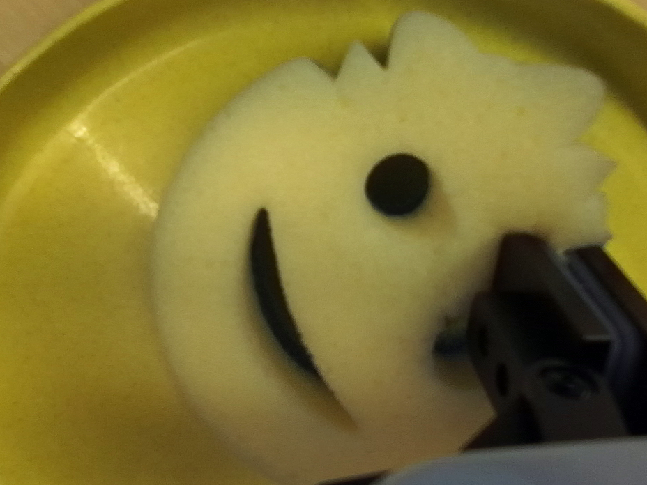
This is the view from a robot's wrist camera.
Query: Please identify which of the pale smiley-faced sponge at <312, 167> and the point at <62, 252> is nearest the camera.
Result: pale smiley-faced sponge at <312, 167>
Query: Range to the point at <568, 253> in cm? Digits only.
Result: 14.9
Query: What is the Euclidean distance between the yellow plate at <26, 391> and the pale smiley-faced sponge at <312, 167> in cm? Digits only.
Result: 11.9
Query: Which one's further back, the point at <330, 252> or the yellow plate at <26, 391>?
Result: yellow plate at <26, 391>
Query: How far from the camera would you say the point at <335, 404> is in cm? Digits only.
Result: 17.3
